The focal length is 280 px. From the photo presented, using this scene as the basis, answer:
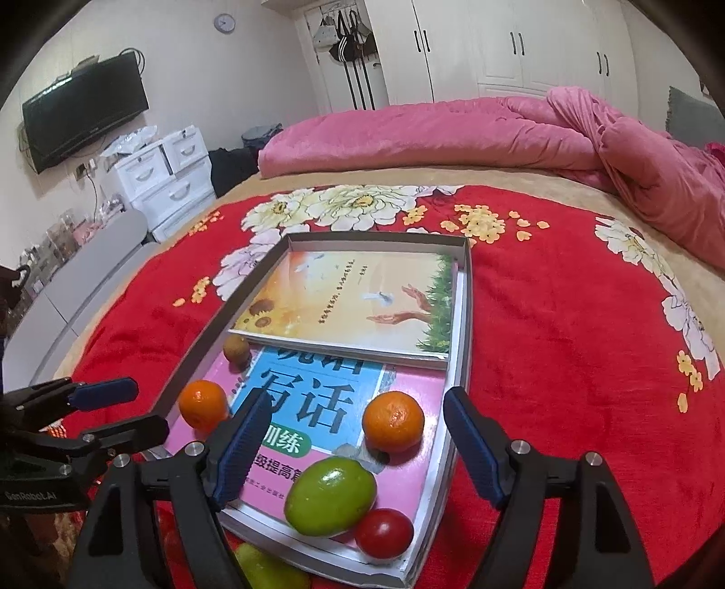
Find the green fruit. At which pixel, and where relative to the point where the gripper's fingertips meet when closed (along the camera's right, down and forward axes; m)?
(330,496), offset (-0.016, 0.053, -0.012)

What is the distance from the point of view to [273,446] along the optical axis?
0.17 metres

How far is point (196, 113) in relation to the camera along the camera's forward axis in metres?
1.32

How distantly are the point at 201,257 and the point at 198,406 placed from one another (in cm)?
31.2

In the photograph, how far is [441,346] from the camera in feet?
0.65

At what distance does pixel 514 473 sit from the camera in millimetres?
61

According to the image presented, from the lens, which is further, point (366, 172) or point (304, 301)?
point (366, 172)

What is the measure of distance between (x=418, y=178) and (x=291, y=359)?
44.8 cm

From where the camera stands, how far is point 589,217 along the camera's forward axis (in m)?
0.28

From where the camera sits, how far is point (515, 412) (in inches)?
6.26

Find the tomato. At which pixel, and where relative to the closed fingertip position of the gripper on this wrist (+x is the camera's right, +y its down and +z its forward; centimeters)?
[384,532], offset (1.1, 6.8, -2.5)

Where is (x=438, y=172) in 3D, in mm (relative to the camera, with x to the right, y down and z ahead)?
(162, -298, 503)

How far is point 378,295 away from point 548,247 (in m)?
0.20

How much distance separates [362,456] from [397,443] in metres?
0.03

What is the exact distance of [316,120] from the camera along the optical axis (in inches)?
27.40

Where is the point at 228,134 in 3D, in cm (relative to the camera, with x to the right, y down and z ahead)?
(-103.0, -143.4, 165.1)

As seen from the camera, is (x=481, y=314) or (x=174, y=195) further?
(x=174, y=195)

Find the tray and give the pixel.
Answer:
[466, 317]

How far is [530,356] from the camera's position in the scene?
0.600 ft

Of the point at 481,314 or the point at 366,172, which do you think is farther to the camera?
the point at 366,172
